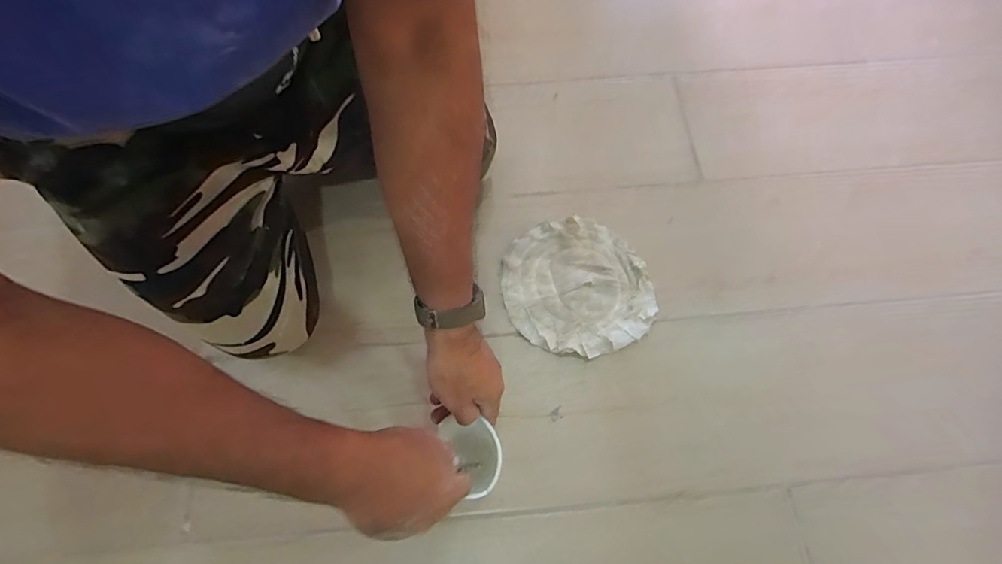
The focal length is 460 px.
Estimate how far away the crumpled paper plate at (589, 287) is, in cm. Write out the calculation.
Opposite edges: (501, 289), (654, 289)
Actual size ≈ 19.6 cm
Apparent size = 654 − 501 = 153 px
Distance = focal length × actual size / apparent size = 460 × 19.6 / 153 = 58.9 cm
